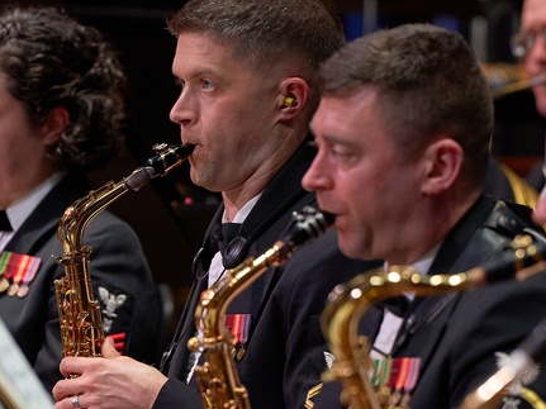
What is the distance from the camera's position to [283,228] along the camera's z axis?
6735 mm

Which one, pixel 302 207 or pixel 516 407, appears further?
pixel 302 207

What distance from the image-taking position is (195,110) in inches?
278

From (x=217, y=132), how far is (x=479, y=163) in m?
1.17

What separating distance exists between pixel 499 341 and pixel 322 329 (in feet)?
2.36

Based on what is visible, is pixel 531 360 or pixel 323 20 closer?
pixel 531 360

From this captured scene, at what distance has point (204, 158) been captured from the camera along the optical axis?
6.99 metres

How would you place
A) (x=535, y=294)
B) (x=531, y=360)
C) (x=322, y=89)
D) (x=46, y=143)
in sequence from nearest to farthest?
(x=531, y=360) → (x=535, y=294) → (x=322, y=89) → (x=46, y=143)

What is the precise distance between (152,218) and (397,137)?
252 centimetres

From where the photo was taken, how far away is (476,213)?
5808 millimetres

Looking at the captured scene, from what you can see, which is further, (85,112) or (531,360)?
(85,112)

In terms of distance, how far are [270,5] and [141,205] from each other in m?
1.19

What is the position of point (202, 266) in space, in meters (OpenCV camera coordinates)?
(-0.15, 0.14, 7.10)

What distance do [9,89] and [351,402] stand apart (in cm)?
255

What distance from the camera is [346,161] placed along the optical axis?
586 cm

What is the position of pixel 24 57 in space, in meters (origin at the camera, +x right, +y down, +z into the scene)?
(-0.59, -0.35, 7.72)

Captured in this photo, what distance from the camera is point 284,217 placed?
6.78 meters

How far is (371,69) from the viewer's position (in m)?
5.86

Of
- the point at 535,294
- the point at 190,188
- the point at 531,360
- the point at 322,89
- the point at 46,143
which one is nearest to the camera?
the point at 531,360

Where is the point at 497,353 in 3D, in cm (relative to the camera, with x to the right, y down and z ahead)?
(36, 24, 525)

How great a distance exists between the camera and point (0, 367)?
4.57m

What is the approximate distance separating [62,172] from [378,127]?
6.83 ft

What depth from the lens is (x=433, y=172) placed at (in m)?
5.79
